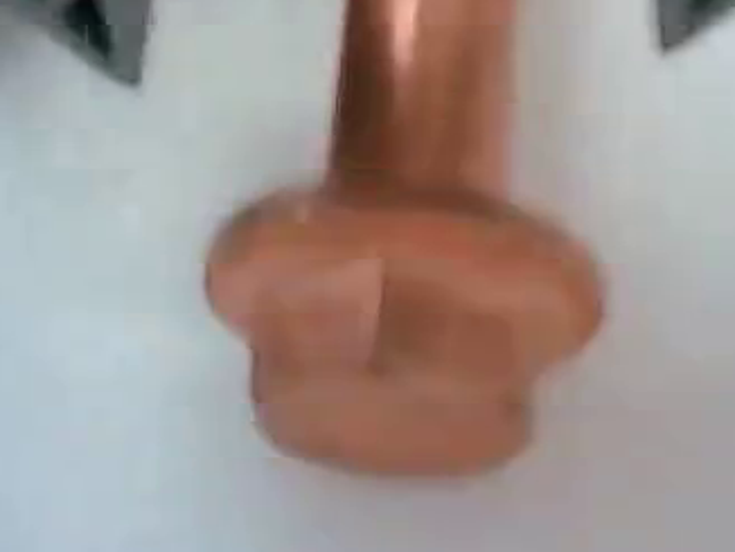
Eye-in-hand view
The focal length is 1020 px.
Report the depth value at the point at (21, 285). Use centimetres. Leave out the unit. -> 15.0
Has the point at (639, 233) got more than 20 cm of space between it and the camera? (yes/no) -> No.
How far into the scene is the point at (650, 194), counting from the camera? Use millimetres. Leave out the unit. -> 151
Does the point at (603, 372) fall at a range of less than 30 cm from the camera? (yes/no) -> Yes.
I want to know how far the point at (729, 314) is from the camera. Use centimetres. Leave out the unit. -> 15.9
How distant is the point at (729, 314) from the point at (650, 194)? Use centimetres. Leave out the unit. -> 2.4
